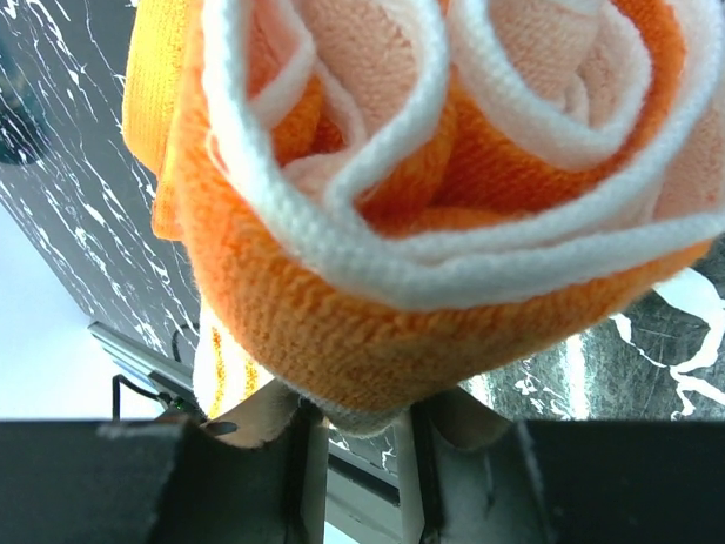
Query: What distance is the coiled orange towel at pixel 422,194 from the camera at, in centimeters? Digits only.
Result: 7.0
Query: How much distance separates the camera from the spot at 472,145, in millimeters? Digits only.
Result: 71
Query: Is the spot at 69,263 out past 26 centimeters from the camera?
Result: yes
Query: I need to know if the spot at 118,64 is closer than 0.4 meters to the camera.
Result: yes
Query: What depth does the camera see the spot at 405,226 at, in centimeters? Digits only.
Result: 6.7
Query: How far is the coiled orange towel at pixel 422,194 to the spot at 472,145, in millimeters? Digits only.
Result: 11
